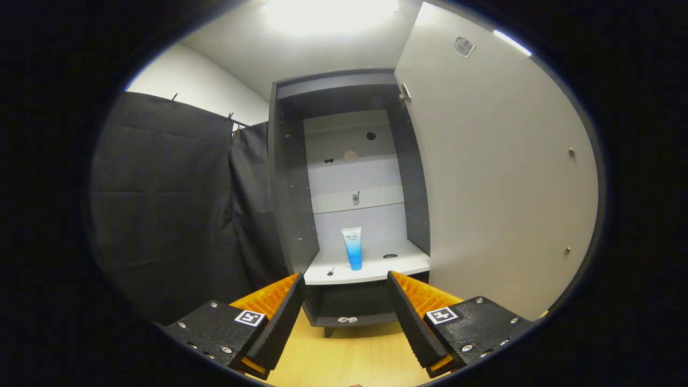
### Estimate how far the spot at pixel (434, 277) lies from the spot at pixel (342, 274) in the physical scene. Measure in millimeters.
226 mm

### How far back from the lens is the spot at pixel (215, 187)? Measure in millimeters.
780 mm

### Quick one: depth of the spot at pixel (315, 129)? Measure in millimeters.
614 mm

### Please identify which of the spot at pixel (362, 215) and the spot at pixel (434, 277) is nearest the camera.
The spot at pixel (434, 277)

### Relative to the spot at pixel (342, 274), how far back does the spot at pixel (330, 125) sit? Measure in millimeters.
234 mm

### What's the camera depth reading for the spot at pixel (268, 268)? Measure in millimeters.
861 mm

